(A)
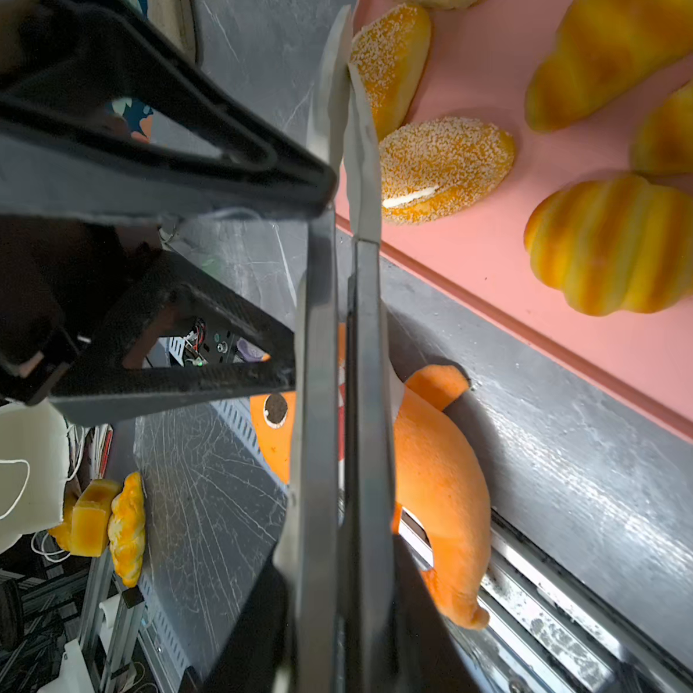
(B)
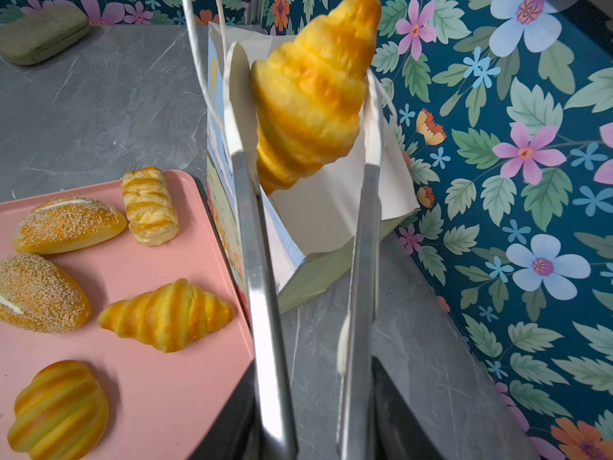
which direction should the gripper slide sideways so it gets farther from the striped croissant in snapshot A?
left
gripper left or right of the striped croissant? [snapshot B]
right
